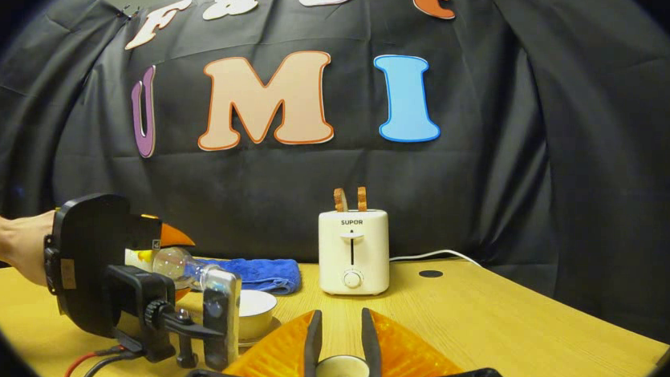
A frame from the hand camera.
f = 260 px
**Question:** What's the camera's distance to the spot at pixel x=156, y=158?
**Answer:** Maybe 683 mm.

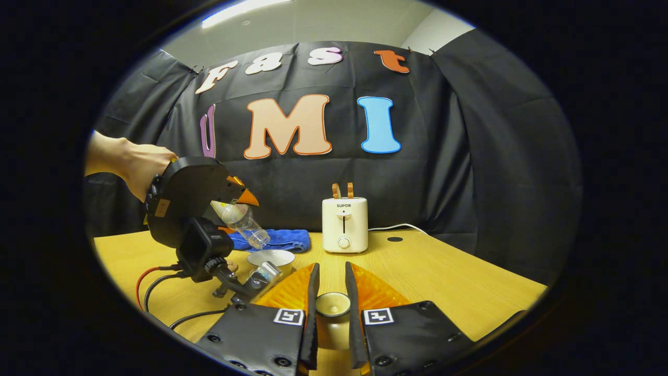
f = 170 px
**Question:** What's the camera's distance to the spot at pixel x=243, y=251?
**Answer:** Maybe 423 mm.

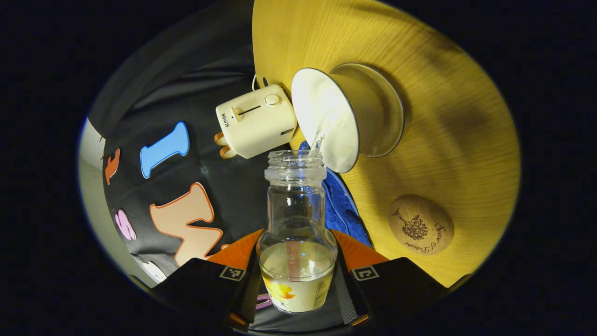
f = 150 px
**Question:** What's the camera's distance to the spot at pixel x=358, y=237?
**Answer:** Maybe 323 mm.

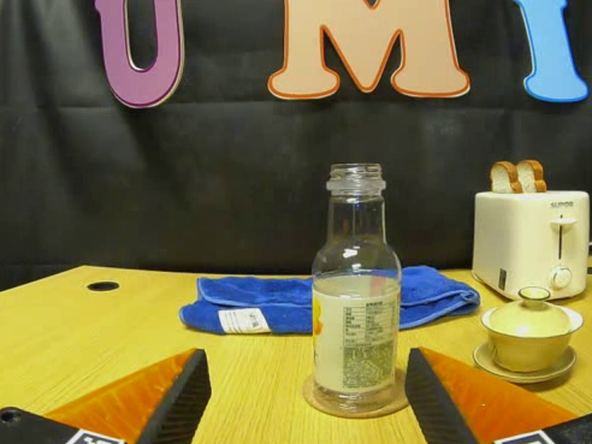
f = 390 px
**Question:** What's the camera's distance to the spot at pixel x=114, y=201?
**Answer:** Maybe 671 mm.

